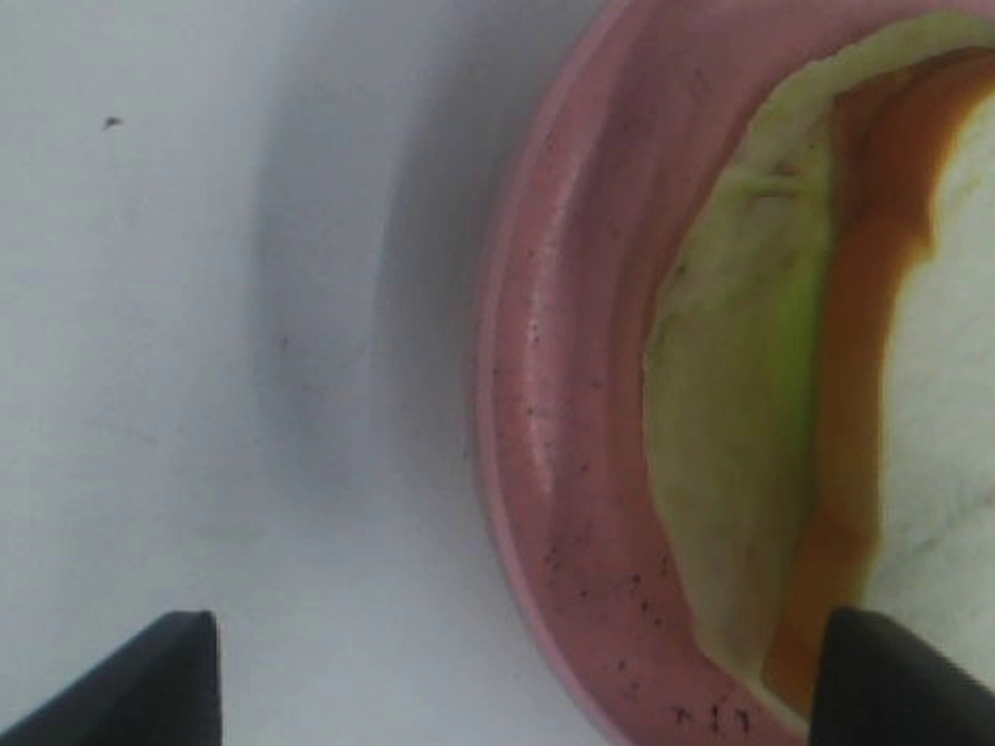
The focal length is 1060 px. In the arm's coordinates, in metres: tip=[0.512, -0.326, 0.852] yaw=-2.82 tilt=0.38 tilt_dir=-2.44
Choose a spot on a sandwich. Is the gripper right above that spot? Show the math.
Sandwich: at (926, 414)
Spot straight below the gripper: (339, 468)
Error right in the image ~ 0.097 m
Error up in the image ~ 0.014 m
Image right, in the arm's axes = (cos(yaw), sin(yaw)) = (cos(-2.82), sin(-2.82)) = (-0.949, -0.316)
Image up, in the arm's axes = (-sin(yaw), cos(yaw)) = (0.316, -0.949)
Move = error right * image right + error up * image up = 0.097 * (-0.949, -0.316) + 0.014 * (0.316, -0.949) = (-0.088, -0.044) m
Target = tip + move = (0.512, -0.326) + (-0.088, -0.044) = (0.424, -0.370) m
Distance to move = sqrt((-0.088)**2 + (-0.044)**2) = 0.098 m
Lined up (within 0.02 m)? 0.098 >= 0.02, so no
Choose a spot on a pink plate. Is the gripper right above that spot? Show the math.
Pink plate: at (554, 477)
Spot straight below the gripper: (339, 468)
Error right in the image ~ 0.043 m
Error up in the image ~ -0.005 m
Image right, in the arm's axes = (cos(yaw), sin(yaw)) = (cos(-2.82), sin(-2.82)) = (-0.949, -0.316)
Image up, in the arm's axes = (-sin(yaw), cos(yaw)) = (0.316, -0.949)
Move = error right * image right + error up * image up = 0.043 * (-0.949, -0.316) + (-0.005) * (0.316, -0.949) = (-0.042, -0.009) m
Target = tip + move = (0.512, -0.326) + (-0.042, -0.009) = (0.470, -0.335) m
Distance to move = sqrt((-0.042)**2 + (-0.009)**2) = 0.043 m
Lined up (within 0.02 m)? 0.043 >= 0.02, so no
